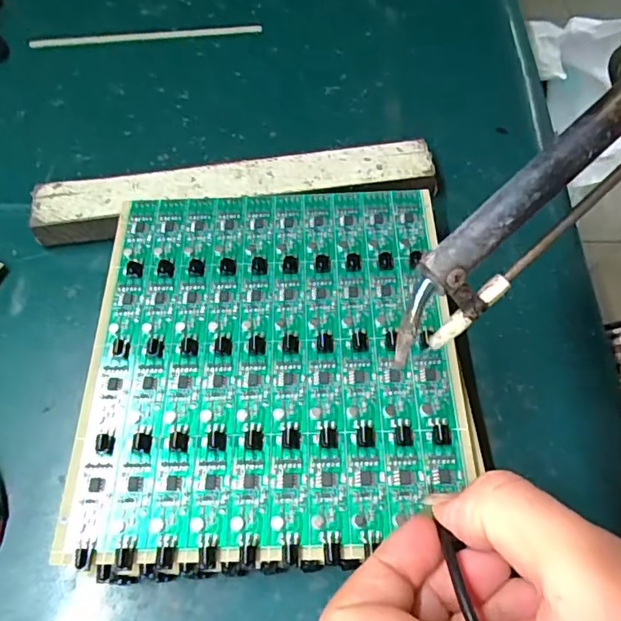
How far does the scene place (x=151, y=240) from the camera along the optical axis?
236mm

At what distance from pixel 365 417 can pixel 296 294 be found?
5.9 cm

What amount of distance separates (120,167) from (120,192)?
4.2 centimetres

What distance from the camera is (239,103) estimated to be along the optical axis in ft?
1.02

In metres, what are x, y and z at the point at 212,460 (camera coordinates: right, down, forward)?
(-0.035, 0.053, 0.188)

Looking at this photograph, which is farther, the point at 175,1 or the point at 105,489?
the point at 175,1

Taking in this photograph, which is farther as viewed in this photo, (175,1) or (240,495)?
(175,1)

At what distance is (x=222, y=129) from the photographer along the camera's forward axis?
0.30 m

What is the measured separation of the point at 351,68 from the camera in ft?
1.07

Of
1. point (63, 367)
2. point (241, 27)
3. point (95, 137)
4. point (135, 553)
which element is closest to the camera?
point (135, 553)

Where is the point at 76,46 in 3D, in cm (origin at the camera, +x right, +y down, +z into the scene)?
(-15.1, -17.0, 34.2)

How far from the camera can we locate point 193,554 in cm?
17.3

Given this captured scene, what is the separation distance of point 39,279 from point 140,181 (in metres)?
0.07

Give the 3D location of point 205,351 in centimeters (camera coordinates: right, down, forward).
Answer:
(-4.1, 1.6, 20.8)

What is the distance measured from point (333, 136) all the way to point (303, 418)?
6.92 inches

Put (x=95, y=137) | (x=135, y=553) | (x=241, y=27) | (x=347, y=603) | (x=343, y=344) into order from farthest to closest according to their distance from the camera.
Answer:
(x=241, y=27) → (x=95, y=137) → (x=343, y=344) → (x=135, y=553) → (x=347, y=603)

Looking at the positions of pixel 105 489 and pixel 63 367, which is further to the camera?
pixel 63 367

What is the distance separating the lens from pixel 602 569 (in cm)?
12.3

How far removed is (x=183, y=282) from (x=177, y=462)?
76mm

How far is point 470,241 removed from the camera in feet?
0.51

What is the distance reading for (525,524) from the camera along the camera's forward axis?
13.7 cm

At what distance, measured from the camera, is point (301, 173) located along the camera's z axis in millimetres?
261

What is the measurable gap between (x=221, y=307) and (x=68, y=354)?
76mm
